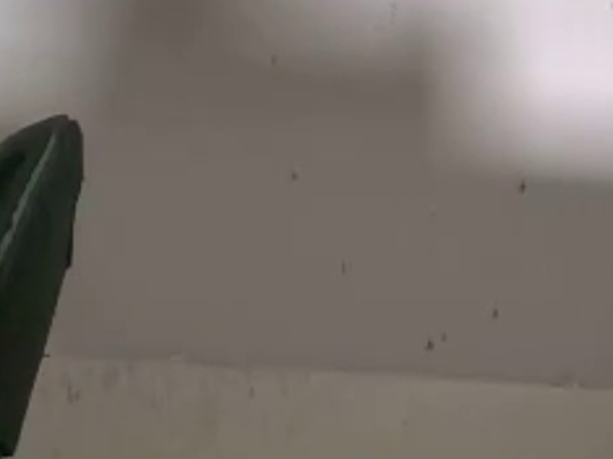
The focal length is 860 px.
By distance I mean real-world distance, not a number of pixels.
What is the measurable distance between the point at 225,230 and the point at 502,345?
0.333 feet

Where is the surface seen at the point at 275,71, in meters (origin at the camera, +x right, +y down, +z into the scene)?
(-0.011, -0.055, 0.297)

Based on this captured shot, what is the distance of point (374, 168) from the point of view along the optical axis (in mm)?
294

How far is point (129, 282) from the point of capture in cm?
29.1

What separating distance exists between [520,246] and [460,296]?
0.027 m

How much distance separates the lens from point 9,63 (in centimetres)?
29.8

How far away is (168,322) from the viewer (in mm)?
290

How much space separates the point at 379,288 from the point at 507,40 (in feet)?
0.322

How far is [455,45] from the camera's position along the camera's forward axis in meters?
0.296

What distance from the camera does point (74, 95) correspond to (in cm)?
29.7

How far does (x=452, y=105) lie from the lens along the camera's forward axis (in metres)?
0.295

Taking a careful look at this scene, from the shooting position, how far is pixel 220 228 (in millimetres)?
293

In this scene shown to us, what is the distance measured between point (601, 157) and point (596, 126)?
1.1 cm

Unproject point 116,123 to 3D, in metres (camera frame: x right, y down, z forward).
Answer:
(-0.065, -0.037, 0.296)

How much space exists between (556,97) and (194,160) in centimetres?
12.8

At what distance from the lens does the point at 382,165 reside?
29.4 cm

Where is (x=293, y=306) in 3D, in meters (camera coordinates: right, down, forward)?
(-0.004, 0.026, 0.291)

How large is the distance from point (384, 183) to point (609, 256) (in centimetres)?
8.1
